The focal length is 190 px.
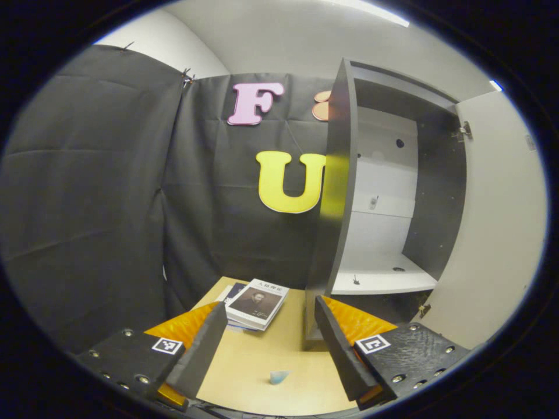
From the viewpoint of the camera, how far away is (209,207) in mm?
902

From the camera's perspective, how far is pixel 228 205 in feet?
2.926

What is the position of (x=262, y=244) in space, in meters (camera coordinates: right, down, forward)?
(-0.083, 0.196, 0.893)

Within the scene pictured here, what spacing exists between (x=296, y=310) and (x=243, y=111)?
117.3cm

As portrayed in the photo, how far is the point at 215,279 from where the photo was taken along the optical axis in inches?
36.63

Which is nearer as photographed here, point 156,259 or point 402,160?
point 402,160

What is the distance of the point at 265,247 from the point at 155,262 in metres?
0.618

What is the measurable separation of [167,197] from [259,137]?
2.046ft

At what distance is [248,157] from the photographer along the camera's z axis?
2.913ft

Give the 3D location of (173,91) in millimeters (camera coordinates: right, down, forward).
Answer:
(-644, -852, 789)

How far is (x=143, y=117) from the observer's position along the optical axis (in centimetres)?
65.5

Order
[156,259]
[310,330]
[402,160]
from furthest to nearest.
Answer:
[156,259]
[402,160]
[310,330]

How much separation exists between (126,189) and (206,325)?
2.877 ft

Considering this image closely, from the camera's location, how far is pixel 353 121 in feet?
1.031

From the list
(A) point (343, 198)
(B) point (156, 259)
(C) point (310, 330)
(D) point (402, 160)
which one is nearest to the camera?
(A) point (343, 198)

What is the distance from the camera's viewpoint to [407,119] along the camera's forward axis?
563 millimetres

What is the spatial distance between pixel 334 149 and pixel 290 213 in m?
0.442

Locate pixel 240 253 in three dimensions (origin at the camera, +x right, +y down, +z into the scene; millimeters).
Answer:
(-195, 254, 905)

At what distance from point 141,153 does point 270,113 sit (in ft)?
2.347

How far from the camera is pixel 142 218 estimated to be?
744 mm

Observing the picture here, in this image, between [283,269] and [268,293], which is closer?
[268,293]

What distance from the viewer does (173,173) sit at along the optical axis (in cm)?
88.6
